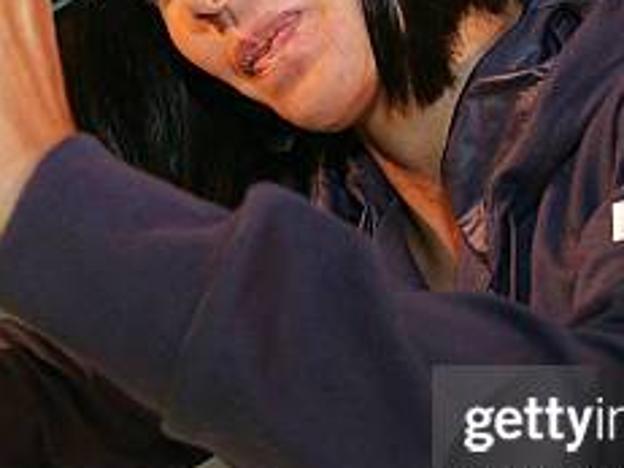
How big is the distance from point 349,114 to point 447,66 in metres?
0.09

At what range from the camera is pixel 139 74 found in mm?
1538

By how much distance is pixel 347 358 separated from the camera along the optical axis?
0.63 metres

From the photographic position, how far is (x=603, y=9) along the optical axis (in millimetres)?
1039

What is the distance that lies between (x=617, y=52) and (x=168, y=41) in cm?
64

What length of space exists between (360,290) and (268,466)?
85 millimetres

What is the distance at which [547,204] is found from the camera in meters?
1.03

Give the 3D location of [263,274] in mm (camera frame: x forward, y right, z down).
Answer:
(628, -20, 17)

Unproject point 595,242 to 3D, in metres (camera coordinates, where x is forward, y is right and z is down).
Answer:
(0.82, 0.15, 0.00)

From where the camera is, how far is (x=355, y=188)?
1405 millimetres

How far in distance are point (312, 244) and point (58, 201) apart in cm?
12

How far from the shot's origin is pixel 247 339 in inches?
24.5

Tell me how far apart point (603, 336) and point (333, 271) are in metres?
0.13

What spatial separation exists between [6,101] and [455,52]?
1.85 ft

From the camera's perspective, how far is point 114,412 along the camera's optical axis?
1199mm

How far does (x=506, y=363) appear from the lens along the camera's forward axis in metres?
0.67

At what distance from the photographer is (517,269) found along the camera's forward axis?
1.07 meters

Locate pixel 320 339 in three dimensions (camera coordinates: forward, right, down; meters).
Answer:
(0.63, 0.00, 0.04)
